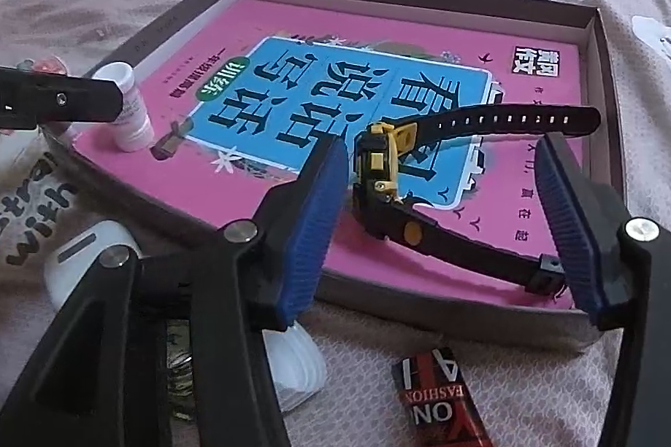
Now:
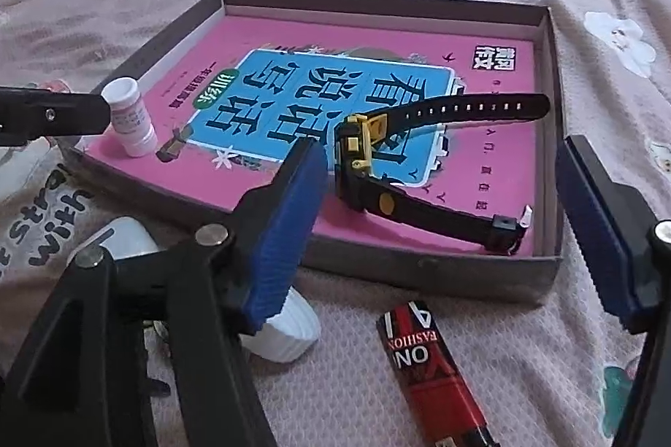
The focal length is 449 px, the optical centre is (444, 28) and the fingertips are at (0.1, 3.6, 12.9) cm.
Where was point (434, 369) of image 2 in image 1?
[458, 430]
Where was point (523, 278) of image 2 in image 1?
[566, 328]
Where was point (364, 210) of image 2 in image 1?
[385, 237]
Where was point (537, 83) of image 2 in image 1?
[583, 94]
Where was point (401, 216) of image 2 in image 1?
[429, 249]
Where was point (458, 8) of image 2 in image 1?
[496, 3]
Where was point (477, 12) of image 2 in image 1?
[516, 8]
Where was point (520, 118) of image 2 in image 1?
[565, 133]
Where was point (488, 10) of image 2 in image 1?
[529, 7]
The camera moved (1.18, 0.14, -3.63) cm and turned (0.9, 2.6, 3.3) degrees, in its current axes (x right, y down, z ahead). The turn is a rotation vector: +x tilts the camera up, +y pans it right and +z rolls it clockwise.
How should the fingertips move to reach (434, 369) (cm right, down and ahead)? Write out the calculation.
Match in image 1: (458, 430)
Lens distortion: too large to triangulate
Depth ≈ 14.0 cm
Right of the camera ≈ -0.4 cm
Down from the camera ≈ 13.6 cm
From the fingertips = (right, down, depth) - fingertips = (-0.4, 13.6, 14.0) - (0.1, 3.6, 12.9) = (-0.5, 10.0, 1.1) cm
Between the fingers? no
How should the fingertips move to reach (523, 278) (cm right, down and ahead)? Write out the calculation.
Match in image 1: (566, 328)
Lens distortion: too large to triangulate
Depth ≈ 16.4 cm
Right of the camera ≈ 3.3 cm
Down from the camera ≈ 10.5 cm
From the fingertips = (right, down, depth) - fingertips = (3.3, 10.5, 16.4) - (0.1, 3.6, 12.9) = (3.2, 6.9, 3.5) cm
Between the fingers? no
